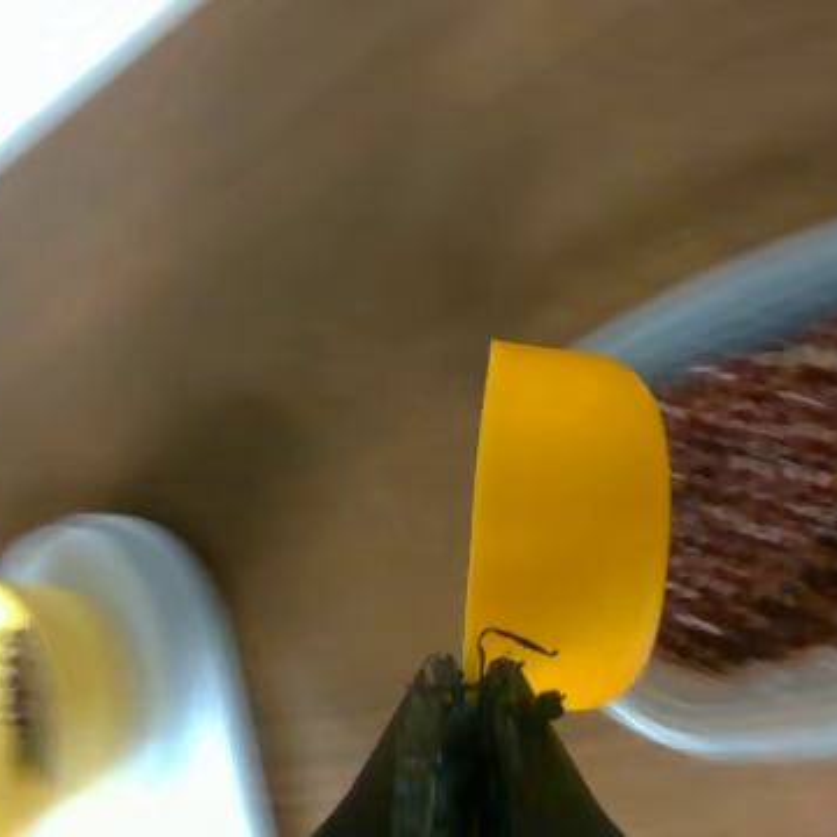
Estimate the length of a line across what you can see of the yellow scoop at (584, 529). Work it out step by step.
Actual size: about 2.9 cm
Edge pixels: (474, 520), (668, 536)
Apparent size = sqrt((668 - 474)^2 + (536 - 520)^2) = 195 px
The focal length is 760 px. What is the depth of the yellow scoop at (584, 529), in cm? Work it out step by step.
Distance = focal length * actual size / apparent size = 760 * 2.9 / 195 = 11.3 cm
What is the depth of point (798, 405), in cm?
21.7
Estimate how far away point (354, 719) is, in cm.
32.7
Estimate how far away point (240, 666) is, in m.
0.359
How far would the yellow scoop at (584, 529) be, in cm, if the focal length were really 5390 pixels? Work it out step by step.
Distance = focal length * actual size / apparent size = 5390 * 2.9 / 195 = 80.2 cm
